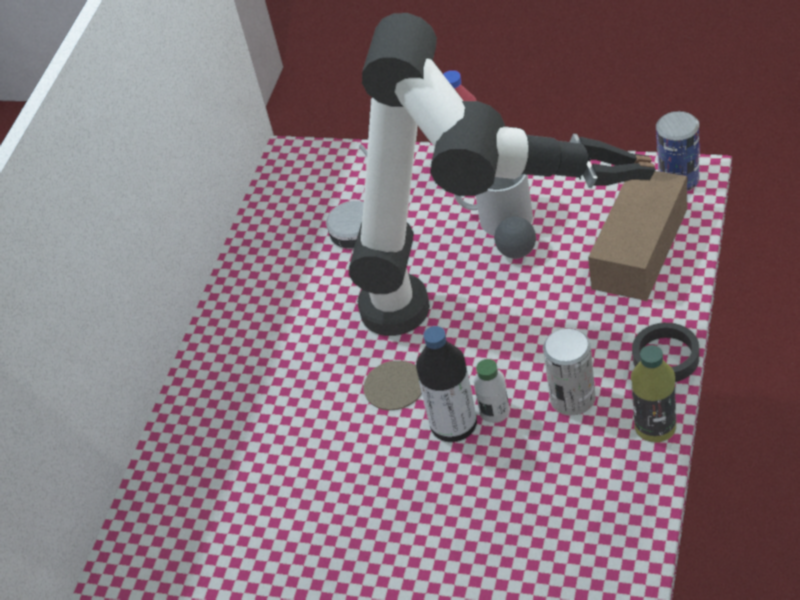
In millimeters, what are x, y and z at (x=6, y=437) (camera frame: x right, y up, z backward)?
(-495, -173, -1870)

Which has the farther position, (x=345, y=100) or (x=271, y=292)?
(x=345, y=100)

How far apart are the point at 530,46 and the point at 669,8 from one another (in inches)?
15.64

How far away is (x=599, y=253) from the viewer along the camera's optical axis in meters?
2.245

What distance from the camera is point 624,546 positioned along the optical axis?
198.0cm

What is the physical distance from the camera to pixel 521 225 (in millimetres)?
2325

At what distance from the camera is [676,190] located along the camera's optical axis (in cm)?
230.9

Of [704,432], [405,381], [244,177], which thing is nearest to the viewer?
[405,381]

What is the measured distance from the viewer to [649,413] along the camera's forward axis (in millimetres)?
2039

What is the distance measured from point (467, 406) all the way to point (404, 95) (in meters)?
0.462

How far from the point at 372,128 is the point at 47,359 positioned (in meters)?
0.532

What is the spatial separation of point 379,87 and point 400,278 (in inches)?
14.46

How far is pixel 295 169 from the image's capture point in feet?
8.518

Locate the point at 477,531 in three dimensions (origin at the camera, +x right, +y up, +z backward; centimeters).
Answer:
(10.6, -31.6, -203.3)

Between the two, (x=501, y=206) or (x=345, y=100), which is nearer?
(x=501, y=206)

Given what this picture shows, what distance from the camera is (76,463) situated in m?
2.053

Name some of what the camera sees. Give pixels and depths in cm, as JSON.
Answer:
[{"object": "can", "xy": [345, 223], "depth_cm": 243.3}]

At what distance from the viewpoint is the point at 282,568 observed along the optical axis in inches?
80.43
